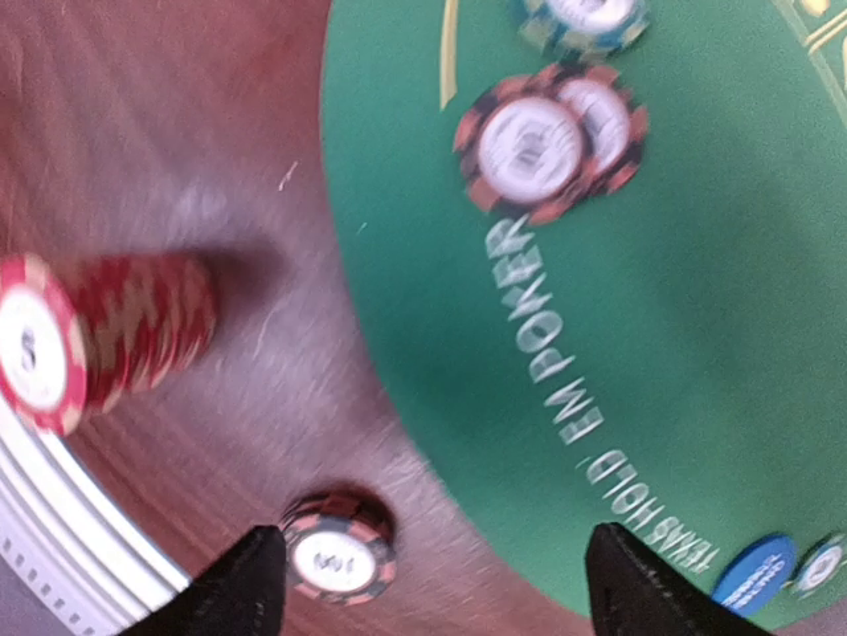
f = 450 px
Operator: Tell me the horizontal and vertical moves to align the end effector with the blue disc at x=757, y=575. Answer in cm. No need to be exact. Number only. Positive means right and up.
Robot: 15, -8
Operator: how far is the blue disc at x=757, y=575 in front of gripper along the direction its pointing
Answer in cm. No need to be exact. Number only.
Robot: 2
